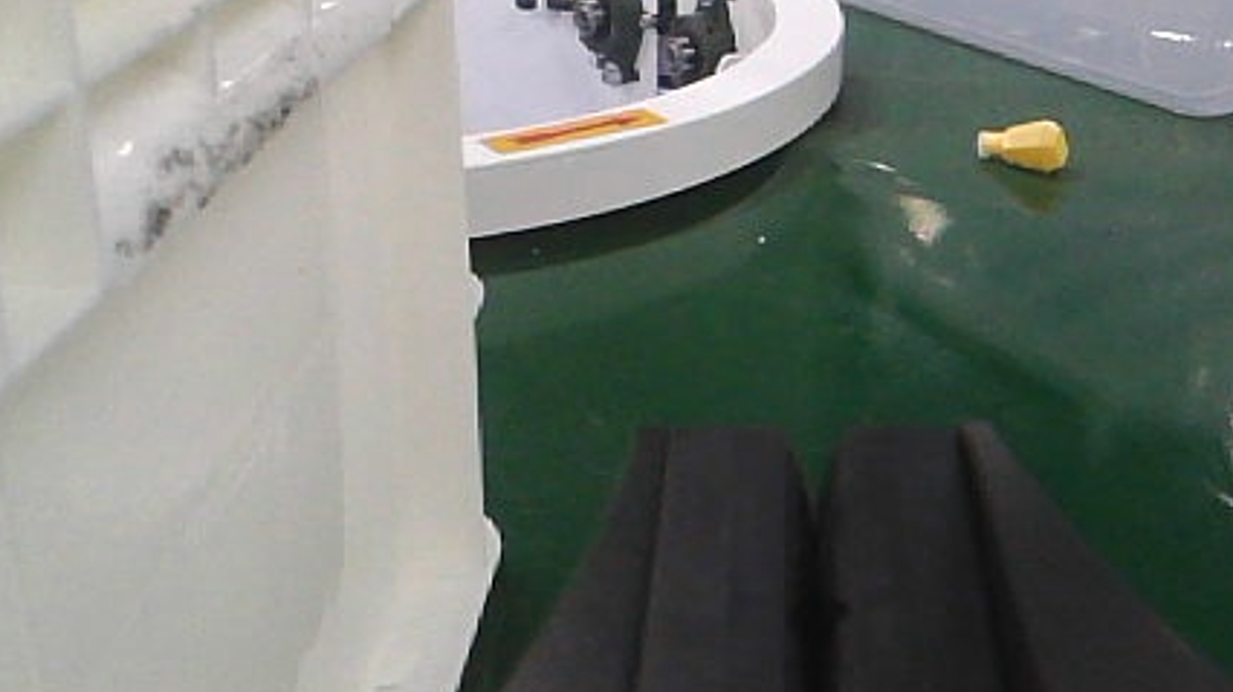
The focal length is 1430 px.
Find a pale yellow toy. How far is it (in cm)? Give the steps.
Position in the image: (1034, 146)
Endpoints: (976, 146), (1066, 146)
Apparent size = 1066 - 976 = 90 px
Actual size ≈ 4.5 cm
Distance = focal length · actual size / apparent size = 1430 · 4.5 / 90 = 71.5 cm
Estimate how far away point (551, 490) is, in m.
0.436
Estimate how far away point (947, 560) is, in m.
0.099
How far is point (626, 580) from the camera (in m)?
0.096
